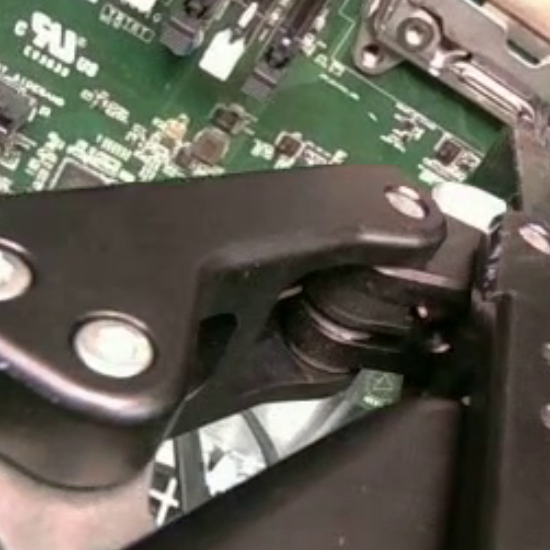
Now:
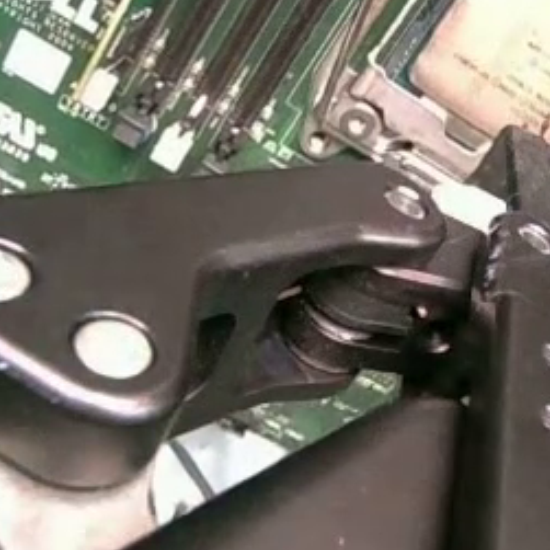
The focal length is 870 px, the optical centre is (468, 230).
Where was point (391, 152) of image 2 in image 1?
[448, 65]
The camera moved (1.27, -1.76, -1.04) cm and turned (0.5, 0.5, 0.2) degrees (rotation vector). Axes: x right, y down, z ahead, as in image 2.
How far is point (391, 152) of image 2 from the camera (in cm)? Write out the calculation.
In image 1: (448, 65)
Lens distortion: small
With the camera's turn undone = (448, 65) rotated by (-0.5, -0.5, -0.2) degrees = (440, 73)
Shift in y = 73 - 152 = -79 px
Pixels from centre = 73 - 230 = -157 px
Depth = (focal length * move down - pixels from centre * move ahead) / shift = (870 * (-1.76) - (-157) * (-1.04)) / (-79) = (-1531.2 - 163.28) / (-79) = -1694.48 / (-79) = 21.4 cm
